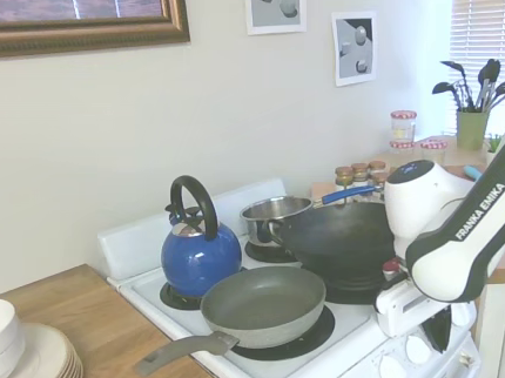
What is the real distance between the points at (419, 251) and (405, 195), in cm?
10.1
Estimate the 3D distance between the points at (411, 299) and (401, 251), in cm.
8.3
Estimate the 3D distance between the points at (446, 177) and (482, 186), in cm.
14.4
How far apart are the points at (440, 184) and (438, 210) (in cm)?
3.9
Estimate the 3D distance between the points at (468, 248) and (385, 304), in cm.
21.7
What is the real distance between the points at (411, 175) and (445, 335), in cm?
31.7
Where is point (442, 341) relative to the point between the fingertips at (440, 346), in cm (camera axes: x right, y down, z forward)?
-0.6, -1.6, -2.2
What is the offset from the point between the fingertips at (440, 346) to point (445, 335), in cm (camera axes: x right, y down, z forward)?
0.0, -2.6, -2.4
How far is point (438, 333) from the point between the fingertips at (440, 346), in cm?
4.7
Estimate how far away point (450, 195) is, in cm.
60.5
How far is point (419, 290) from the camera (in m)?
0.706
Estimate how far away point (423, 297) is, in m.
0.718
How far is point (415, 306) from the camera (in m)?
0.714
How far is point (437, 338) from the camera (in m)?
0.773
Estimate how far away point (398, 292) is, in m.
0.696
